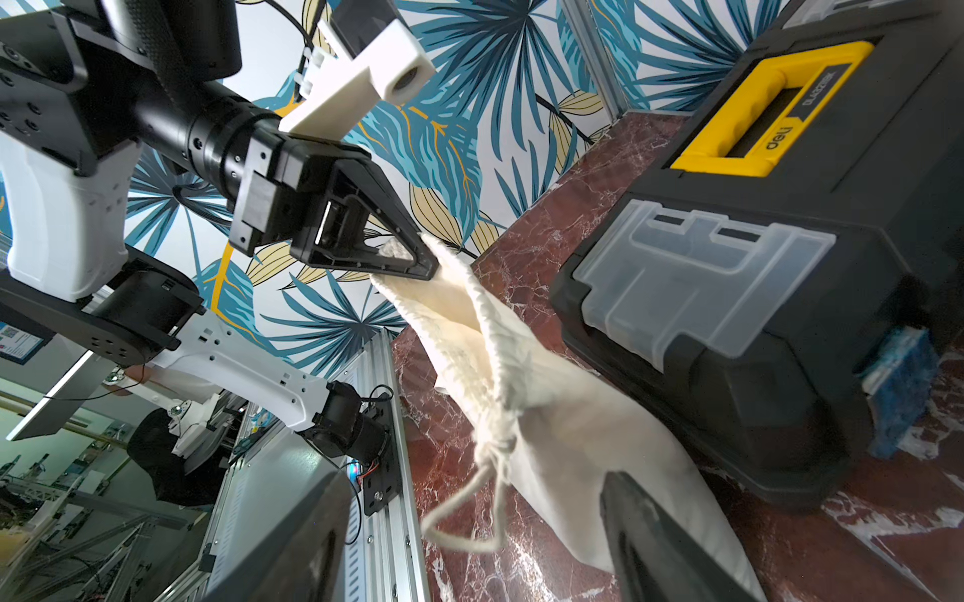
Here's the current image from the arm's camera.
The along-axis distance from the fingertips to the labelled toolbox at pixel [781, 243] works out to 12.1cm.
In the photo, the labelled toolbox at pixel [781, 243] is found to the right of the gripper.
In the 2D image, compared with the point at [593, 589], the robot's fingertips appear higher.
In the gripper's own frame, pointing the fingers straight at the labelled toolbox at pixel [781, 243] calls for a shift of 17.1cm right and 2.8cm up.
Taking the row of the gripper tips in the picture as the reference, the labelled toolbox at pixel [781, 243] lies above it.
